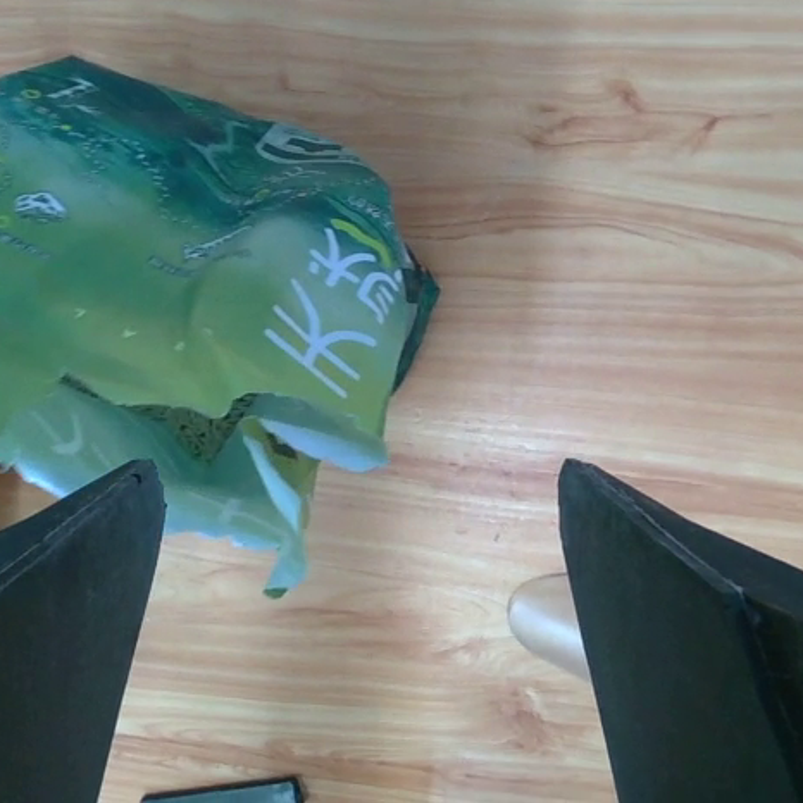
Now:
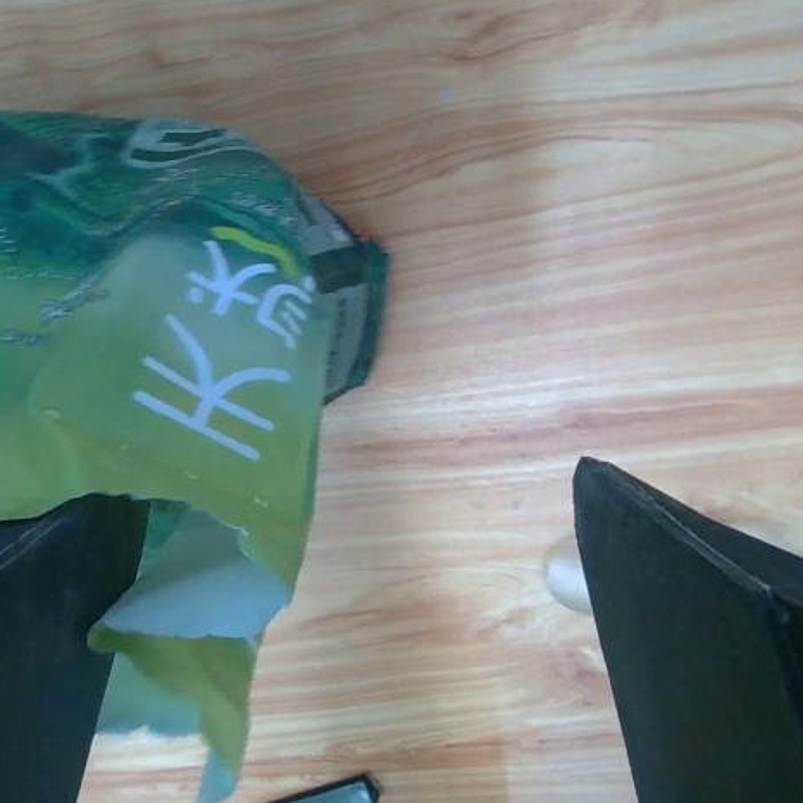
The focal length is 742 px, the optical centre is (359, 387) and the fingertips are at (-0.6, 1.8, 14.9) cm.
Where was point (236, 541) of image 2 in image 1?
[336, 420]
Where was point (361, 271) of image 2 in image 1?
[417, 293]
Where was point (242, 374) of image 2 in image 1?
[341, 334]
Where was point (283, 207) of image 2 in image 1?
[386, 213]
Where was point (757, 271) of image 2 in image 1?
[743, 373]
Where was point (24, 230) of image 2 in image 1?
[177, 183]
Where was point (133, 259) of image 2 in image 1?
[270, 230]
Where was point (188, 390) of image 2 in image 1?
[302, 337]
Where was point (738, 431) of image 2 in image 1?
[702, 511]
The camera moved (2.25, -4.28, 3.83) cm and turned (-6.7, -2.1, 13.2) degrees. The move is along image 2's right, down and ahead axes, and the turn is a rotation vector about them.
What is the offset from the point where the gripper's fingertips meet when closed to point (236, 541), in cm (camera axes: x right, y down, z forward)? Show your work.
Same point in image 1: (336, 420)
Lens distortion: small
With the camera's turn undone = (336, 420) rotated by (6.7, 2.1, -13.2) degrees = (361, 335)
Disparity in y = 335 - 541 = -206 px
Pixels from centre = 335 - 387 = -52 px
Depth = (focal length × move down - pixels from centre × move ahead) / disparity = (742 × (-4.28) - (-52) × 3.83) / (-206) = (-3175.76 - (-199.16)) / (-206) = -2976.6 / (-206) = 14.4 cm
Right of the camera = (x - centre x) × depth / focal length = (236 - 359) × 14.4 / 742 = -2.4 cm
Down from the camera = (y - centre y) × depth / focal length = (541 - 387) × 14.4 / 742 = 3.0 cm
Offset = (right, down, depth) - fingertips = (-2.4, 3.0, 14.4) - (-0.6, 1.8, 14.9) = (-1.8, 1.2, -0.5) cm
Between the fingers? yes
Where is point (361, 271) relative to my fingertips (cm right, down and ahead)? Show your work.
Same point in image 1: (417, 293)
Lens distortion: small
With the camera's turn undone = (417, 293) rotated by (6.7, 2.1, -13.2) degrees = (412, 189)
Disparity in y = 189 - 271 = -82 px
Pixels from centre = 189 - 387 = -198 px
Depth = (focal length × move down - pixels from centre × move ahead) / disparity = (742 × (-4.28) - (-198) × 3.83) / (-82) = (-3175.76 - (-758.34)) / (-82) = -2417.42 / (-82) = 29.5 cm
Right of the camera = (x - centre x) × depth / focal length = (361 - 359) × 29.5 / 742 = 0.1 cm
Down from the camera = (y - centre y) × depth / focal length = (271 - 387) × 29.5 / 742 = -4.6 cm
Offset = (right, down, depth) - fingertips = (0.1, -4.6, 29.5) - (-0.6, 1.8, 14.9) = (0.7, -6.4, 14.6) cm
Between the fingers? no
